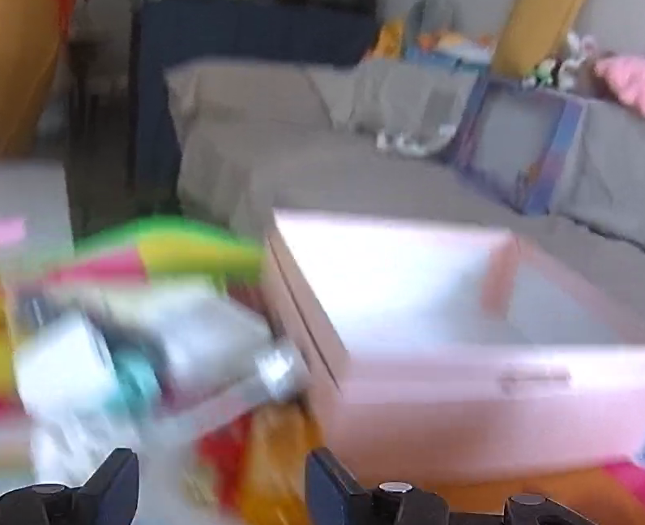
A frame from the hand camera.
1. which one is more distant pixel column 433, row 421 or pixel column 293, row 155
Pixel column 293, row 155 is farther.
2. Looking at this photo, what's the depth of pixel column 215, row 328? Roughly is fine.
13 inches or so.
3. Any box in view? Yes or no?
yes
